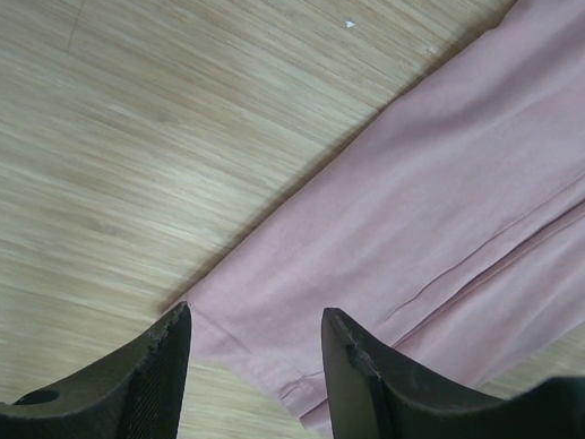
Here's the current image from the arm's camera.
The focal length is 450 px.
### The pink cloth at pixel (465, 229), relative to the gripper: left side or right side?
The pink cloth lies to the gripper's right.

### Report the distance the pink cloth lies ahead of the fingertips along the gripper's heading. I need it in metres.
The approach depth from the fingertips to the pink cloth is about 0.108m.

